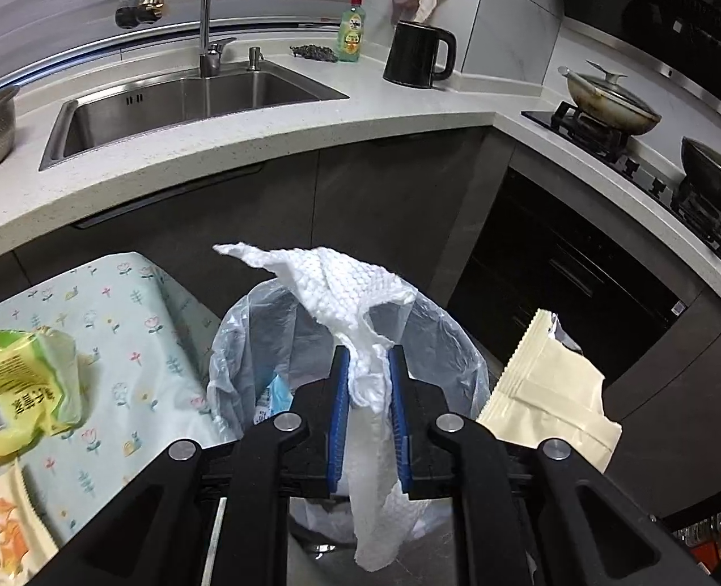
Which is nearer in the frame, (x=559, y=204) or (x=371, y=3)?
(x=559, y=204)

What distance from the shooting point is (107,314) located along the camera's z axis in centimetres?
28.2

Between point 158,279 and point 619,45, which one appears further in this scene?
point 619,45

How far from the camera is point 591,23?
2.405 ft

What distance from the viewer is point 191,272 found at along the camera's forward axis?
0.53 m

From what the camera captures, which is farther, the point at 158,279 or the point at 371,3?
the point at 371,3

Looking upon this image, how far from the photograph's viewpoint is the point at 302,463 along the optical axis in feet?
0.23

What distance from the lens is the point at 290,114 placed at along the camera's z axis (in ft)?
1.64

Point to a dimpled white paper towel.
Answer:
[367, 305]

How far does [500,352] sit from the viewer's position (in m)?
1.11

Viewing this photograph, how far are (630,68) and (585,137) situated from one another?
1.482 ft

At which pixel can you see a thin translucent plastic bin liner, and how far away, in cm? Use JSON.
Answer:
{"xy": [242, 327], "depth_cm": 29.8}

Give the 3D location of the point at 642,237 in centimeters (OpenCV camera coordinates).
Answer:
(63.1, -10.9, 58.7)

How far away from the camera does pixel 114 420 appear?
0.22 metres

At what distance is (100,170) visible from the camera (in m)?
0.34

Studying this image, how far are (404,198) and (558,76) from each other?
915mm

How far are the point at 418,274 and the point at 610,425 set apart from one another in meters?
0.98

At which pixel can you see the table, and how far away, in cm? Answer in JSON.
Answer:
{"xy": [140, 350], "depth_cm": 26.7}

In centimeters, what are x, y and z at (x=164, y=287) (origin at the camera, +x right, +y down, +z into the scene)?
(-23.1, -0.3, 36.6)

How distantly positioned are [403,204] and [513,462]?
2.516 feet
